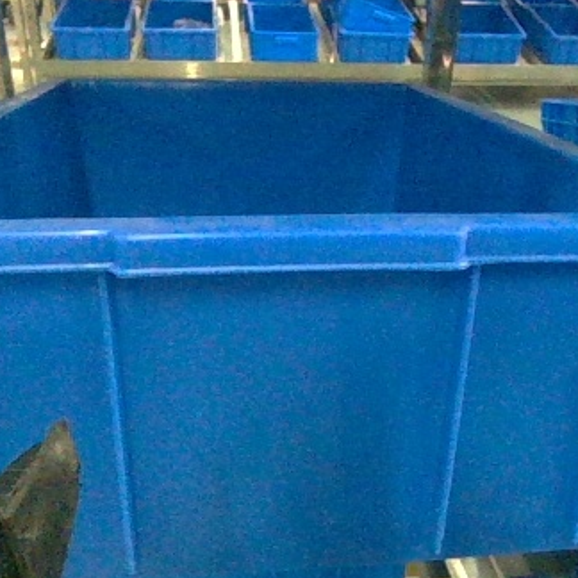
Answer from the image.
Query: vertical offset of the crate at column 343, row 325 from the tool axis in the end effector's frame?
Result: down by 7.1 centimeters
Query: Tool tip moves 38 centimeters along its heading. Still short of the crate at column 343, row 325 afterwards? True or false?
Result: false
